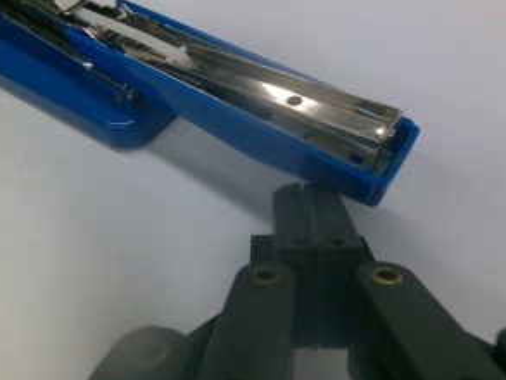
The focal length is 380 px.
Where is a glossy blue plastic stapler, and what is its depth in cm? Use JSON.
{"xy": [120, 69], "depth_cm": 12.2}
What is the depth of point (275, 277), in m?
0.069
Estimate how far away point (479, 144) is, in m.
0.141
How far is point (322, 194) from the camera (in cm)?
9.4
